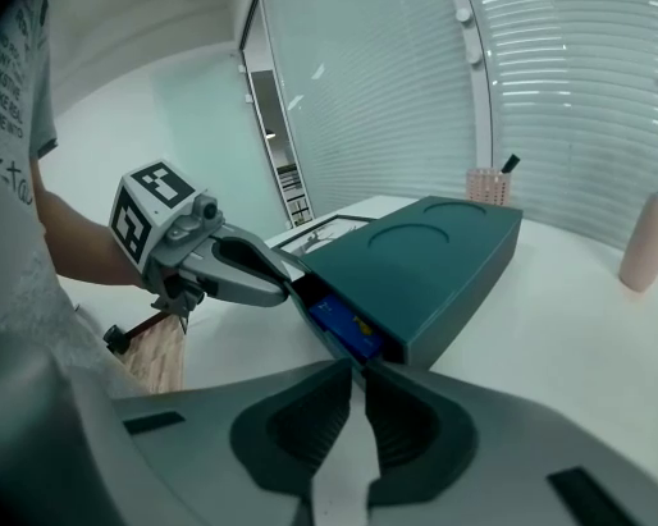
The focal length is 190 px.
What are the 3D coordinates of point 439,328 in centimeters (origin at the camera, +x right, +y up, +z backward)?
(7.2, -4.4, -11.0)

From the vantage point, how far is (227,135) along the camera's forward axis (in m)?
1.666

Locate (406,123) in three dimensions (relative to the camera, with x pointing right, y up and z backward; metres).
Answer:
(0.204, 0.394, -0.440)

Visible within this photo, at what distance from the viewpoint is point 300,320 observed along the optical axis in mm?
233

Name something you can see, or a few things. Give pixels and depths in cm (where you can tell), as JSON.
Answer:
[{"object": "vase", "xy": [648, 242]}, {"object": "blue pack", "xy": [337, 316], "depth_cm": 17.0}]

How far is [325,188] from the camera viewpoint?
1024mm

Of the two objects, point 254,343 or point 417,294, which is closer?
point 417,294

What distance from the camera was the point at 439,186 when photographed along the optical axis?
44.4 centimetres

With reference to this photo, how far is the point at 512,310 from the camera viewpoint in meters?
0.142

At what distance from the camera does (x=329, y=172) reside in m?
0.914

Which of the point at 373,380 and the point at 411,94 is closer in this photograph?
the point at 373,380

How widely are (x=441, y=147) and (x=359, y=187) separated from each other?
40.3 cm

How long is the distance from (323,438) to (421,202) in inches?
11.89

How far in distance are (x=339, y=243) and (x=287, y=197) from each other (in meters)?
2.403

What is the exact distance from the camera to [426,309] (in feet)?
0.356

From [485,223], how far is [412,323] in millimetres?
165

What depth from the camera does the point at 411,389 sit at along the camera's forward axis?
6.5cm

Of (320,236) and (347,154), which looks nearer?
(320,236)
